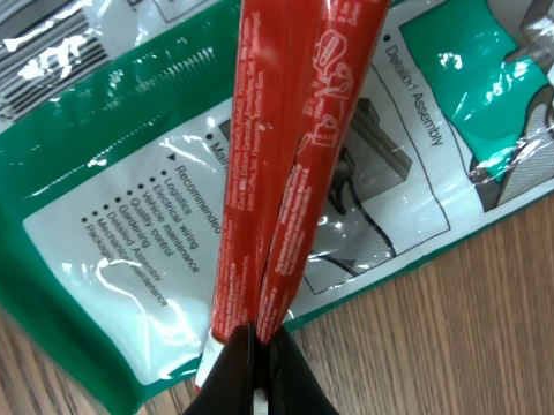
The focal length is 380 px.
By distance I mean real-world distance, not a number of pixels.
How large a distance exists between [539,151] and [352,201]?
0.051m

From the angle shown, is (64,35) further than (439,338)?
No

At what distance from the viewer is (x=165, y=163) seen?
0.100m

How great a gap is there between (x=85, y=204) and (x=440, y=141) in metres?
0.098

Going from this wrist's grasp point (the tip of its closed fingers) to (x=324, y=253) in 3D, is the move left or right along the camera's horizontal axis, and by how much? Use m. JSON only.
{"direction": "right", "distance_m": 0.018}

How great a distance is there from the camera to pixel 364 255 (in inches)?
4.22

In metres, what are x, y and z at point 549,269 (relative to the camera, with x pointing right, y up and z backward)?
(0.079, -0.018, -0.111)

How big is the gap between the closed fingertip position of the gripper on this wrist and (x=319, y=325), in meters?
0.025

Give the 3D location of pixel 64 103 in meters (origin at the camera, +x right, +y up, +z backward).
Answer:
(-0.056, 0.028, -0.096)

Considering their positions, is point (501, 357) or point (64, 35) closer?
point (64, 35)

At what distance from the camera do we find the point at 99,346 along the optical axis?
0.111 m

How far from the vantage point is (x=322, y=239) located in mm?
105

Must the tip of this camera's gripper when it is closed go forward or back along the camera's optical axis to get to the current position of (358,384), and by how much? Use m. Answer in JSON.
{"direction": "forward", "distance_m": 0.022}

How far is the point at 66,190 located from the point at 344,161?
7.6 cm

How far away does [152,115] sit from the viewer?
0.097m

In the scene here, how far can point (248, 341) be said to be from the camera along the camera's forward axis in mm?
82

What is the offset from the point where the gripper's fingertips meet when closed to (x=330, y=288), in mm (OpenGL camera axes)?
(20, 11, -14)

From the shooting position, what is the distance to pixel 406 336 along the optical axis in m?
0.114

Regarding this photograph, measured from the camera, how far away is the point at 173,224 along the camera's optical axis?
10.4cm

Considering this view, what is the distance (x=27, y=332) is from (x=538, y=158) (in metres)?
0.157

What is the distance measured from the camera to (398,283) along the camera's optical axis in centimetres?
11.1

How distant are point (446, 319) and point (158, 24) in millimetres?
115

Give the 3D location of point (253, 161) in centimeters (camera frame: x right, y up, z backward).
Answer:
(-0.6, 1.0, -8.6)

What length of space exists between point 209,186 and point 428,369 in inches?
3.41
